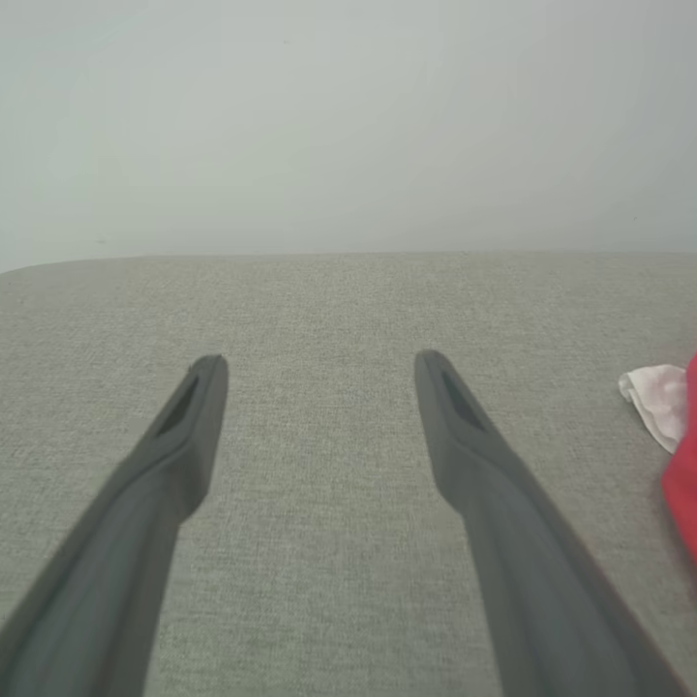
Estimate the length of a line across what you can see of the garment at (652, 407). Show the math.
Physical size ≈ 3.5 cm
Edge pixels: (652, 366), (652, 437)
Apparent size = 437 - 366 = 71 px
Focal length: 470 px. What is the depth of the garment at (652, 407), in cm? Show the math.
Depth = focal length × physical size / apparent size = 470 × 3.5 / 71 = 23.2 cm
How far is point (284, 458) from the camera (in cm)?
21.7
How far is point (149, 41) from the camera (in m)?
0.500
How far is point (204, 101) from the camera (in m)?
0.531
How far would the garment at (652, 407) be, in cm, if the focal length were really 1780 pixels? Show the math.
Depth = focal length × physical size / apparent size = 1780 × 3.5 / 71 = 87.7 cm
